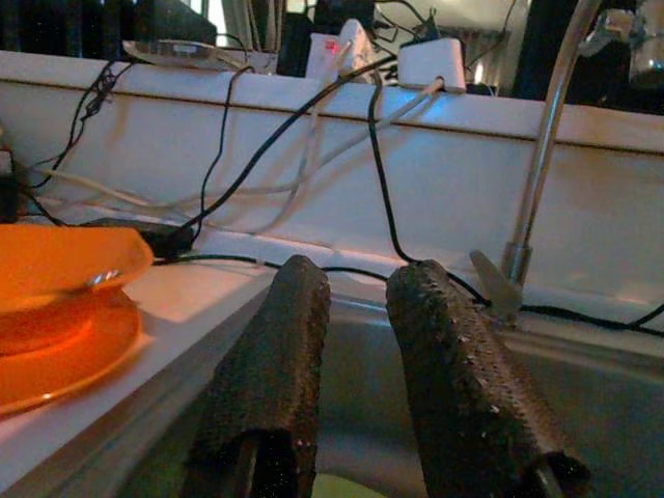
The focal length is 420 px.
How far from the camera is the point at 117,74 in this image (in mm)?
523

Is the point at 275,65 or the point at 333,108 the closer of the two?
the point at 333,108

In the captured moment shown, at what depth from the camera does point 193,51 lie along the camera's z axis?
1.512ft

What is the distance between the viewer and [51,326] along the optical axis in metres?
0.28

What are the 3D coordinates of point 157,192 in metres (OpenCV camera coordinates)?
(-0.238, -0.069, 0.560)

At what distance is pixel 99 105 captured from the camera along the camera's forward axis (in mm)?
486

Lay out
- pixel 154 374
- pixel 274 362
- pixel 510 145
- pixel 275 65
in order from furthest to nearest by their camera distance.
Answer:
pixel 275 65
pixel 510 145
pixel 154 374
pixel 274 362

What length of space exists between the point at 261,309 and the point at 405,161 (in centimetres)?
42.0

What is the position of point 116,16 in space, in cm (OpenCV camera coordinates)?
(-31.0, -32.6, 58.9)

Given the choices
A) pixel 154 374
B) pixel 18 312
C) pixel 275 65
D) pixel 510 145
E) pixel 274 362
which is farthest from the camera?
pixel 275 65

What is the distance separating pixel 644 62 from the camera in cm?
22.2

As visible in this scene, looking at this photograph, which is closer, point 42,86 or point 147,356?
point 147,356

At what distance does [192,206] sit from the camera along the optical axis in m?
0.55

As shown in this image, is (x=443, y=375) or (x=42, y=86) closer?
(x=443, y=375)

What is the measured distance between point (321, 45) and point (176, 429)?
0.46m

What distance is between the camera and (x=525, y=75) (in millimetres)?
520

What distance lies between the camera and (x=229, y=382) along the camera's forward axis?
64mm

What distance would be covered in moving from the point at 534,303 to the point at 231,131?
42.0 centimetres

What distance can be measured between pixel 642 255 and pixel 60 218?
743 mm

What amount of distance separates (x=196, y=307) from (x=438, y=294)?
36.6cm

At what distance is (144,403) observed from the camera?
260 millimetres

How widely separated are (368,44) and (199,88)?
213 millimetres

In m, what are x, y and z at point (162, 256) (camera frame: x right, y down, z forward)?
(-0.216, 0.017, 0.523)
